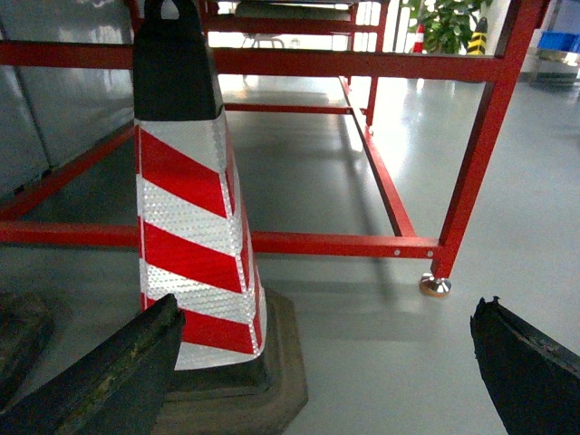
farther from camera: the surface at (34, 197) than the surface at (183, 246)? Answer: yes
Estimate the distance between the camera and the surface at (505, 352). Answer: about 3.4 inches
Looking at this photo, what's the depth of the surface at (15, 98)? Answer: about 44.8 inches
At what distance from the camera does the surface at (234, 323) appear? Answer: about 23.3 inches
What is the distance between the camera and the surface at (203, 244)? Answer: about 20.6 inches
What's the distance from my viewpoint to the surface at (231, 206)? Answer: about 20.1 inches
